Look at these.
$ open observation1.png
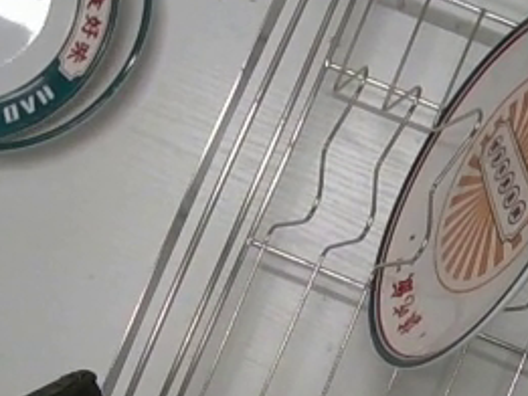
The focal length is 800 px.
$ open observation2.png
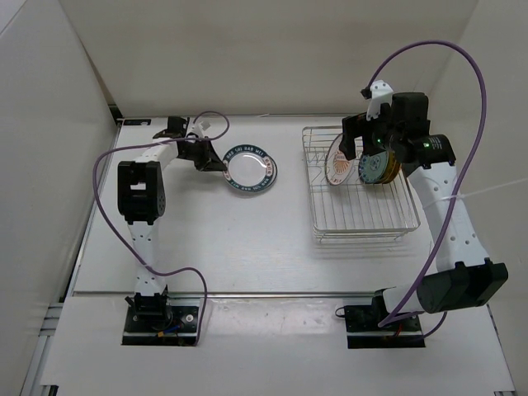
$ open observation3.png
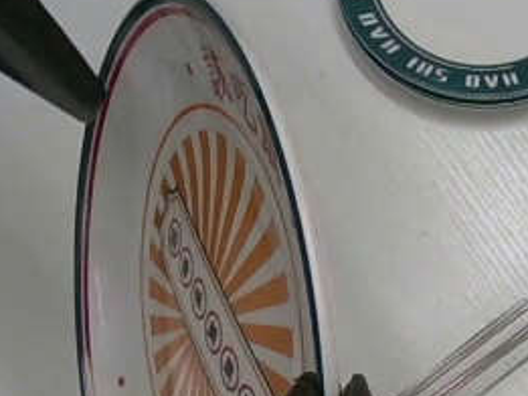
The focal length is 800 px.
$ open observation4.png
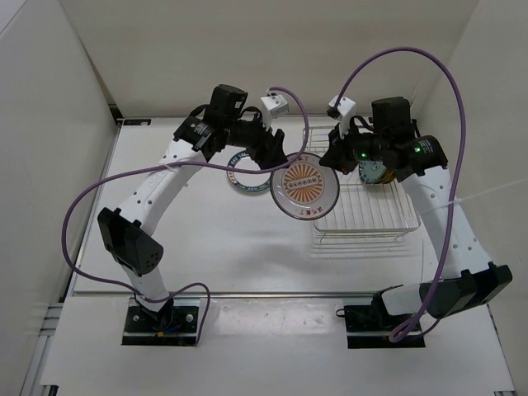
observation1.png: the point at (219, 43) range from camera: 0.488 meters
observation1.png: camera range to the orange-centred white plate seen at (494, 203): 0.349 meters
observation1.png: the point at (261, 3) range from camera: 0.491 meters
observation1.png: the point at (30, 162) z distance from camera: 0.485 meters
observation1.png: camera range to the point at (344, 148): 0.464 meters
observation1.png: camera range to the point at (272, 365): 0.440 meters
